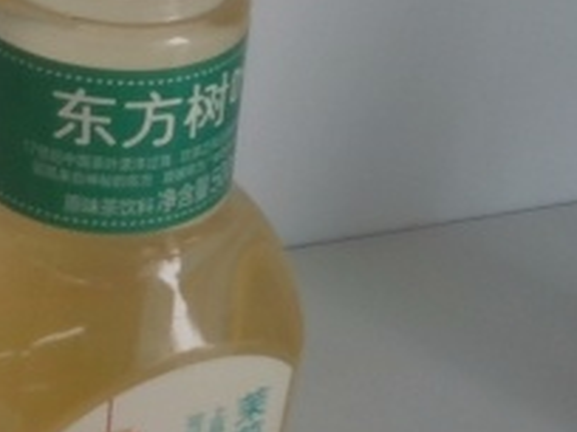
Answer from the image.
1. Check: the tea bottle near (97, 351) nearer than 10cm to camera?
no
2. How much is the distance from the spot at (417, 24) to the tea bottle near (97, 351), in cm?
Estimated: 24.2cm.
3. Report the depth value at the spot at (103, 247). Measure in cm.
It's roughly 19.9cm from the lens.
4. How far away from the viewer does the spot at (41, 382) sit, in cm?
Close to 20.1cm.
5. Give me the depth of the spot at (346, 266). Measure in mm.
475mm, roughly.
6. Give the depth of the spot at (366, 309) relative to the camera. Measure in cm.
45.8cm or so.
